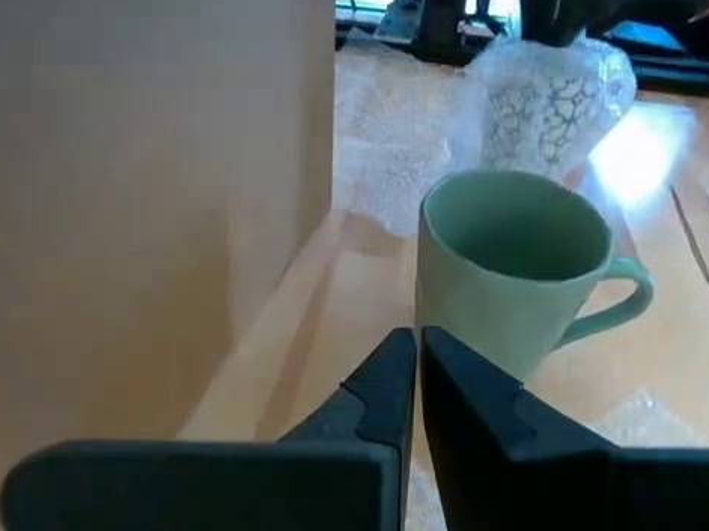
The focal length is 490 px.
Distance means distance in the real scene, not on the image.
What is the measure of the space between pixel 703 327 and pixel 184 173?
1.025 ft

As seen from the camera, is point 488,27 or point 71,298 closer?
point 71,298

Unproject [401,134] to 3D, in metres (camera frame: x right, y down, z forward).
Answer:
(0.044, -0.124, 0.462)

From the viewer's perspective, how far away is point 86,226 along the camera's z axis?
149mm

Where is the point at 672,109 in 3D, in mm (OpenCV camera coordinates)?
(354, -175, 528)

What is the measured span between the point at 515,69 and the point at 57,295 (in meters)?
0.29

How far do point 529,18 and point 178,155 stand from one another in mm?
267

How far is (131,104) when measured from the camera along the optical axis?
0.15 metres

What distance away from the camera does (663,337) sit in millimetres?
289

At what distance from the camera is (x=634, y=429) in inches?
9.57

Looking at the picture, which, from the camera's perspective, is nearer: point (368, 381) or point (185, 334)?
point (368, 381)

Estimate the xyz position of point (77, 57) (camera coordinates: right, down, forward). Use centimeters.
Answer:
(-7.3, -5.5, 13.1)

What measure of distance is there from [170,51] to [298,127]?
11.8cm

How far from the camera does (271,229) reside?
0.915 feet

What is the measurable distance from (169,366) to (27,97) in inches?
4.89

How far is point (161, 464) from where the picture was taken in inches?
1.37

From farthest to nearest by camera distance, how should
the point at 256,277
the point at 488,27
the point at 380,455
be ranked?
the point at 488,27
the point at 256,277
the point at 380,455

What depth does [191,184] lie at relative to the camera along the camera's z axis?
194 mm

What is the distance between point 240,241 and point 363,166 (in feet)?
0.65

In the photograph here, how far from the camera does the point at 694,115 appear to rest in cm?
52.1

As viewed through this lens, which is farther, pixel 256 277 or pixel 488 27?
pixel 488 27

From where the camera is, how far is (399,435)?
0.06 meters

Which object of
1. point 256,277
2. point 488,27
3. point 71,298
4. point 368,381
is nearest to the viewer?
point 368,381
